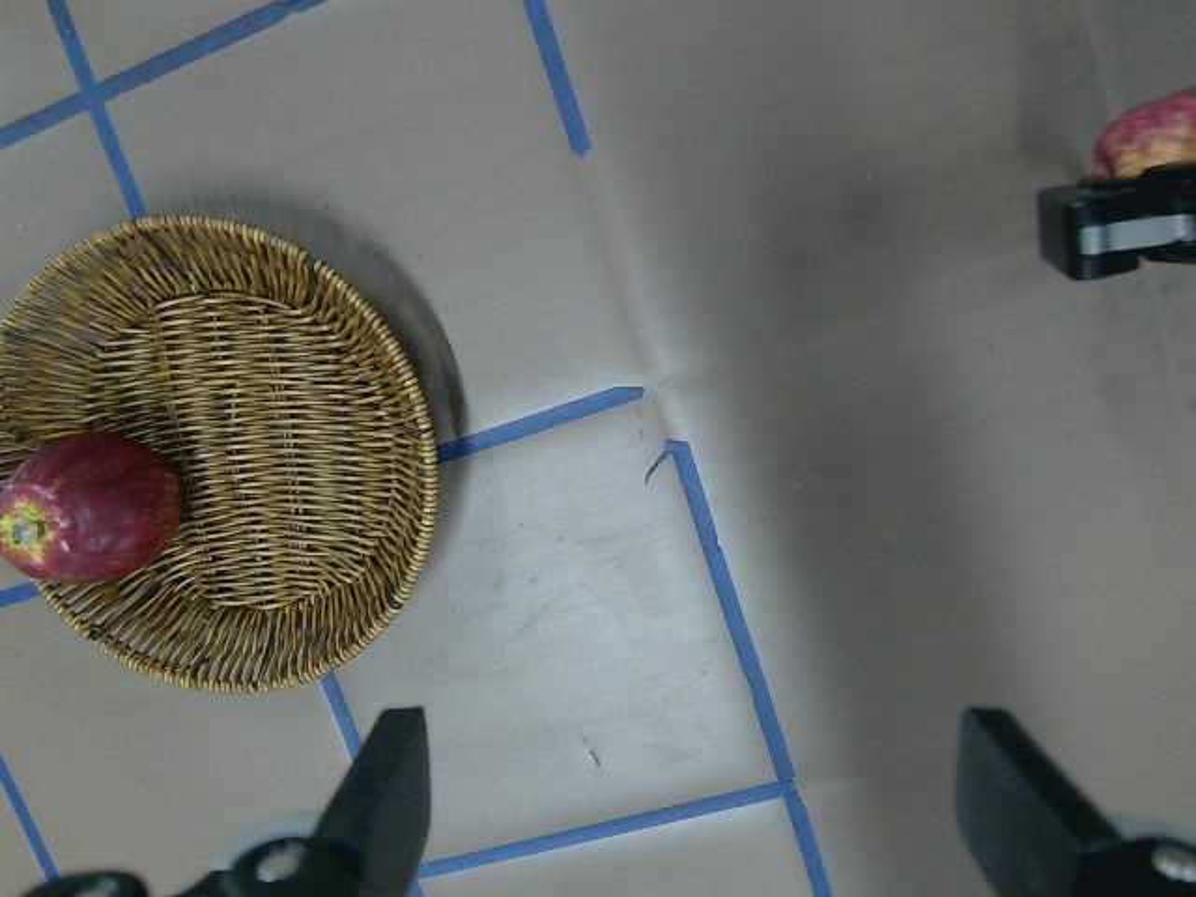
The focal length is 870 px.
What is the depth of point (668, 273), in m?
0.440
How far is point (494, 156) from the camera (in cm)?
43.7
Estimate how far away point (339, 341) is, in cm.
45.3
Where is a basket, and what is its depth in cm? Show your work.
Pixel: (262, 428)
Opposite edges: (219, 221), (219, 690)
Size in the image = 690 - 221 = 469 px
Actual size: about 25.0 cm
Depth = focal length * actual size / size in the image = 870 * 25.0 / 469 = 46.4 cm
